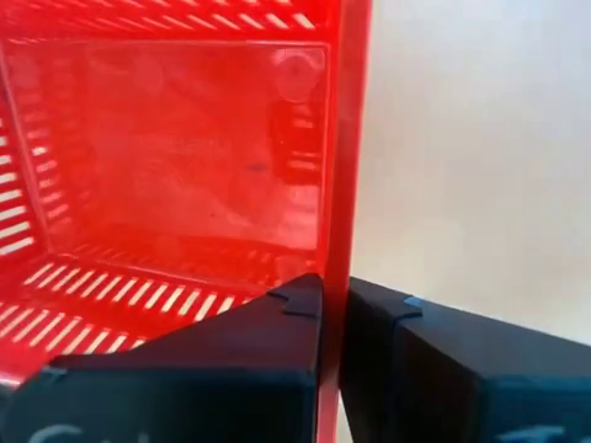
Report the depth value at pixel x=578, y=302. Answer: 0.185 metres.
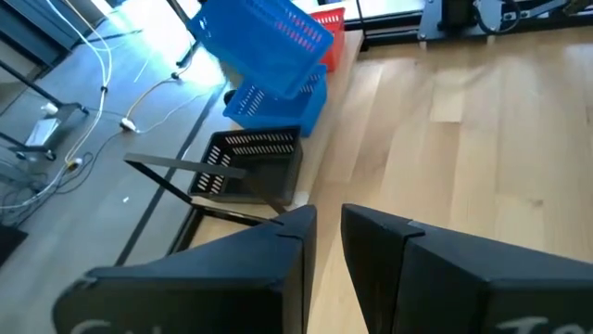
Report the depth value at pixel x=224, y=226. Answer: 0.493 metres.
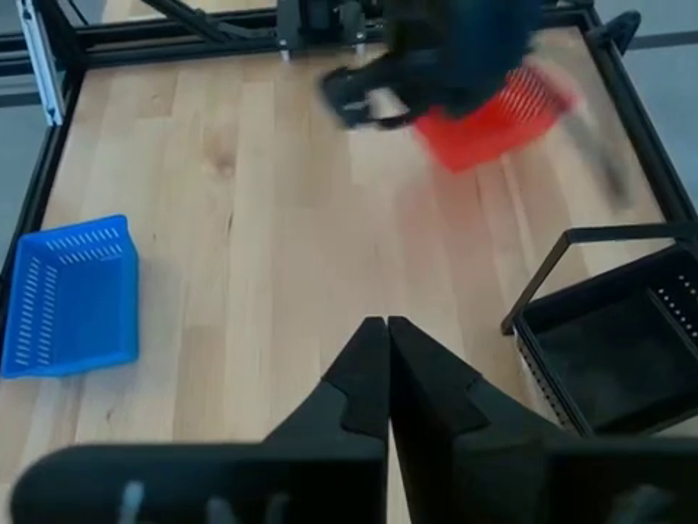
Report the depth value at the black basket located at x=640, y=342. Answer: 0.412 metres.
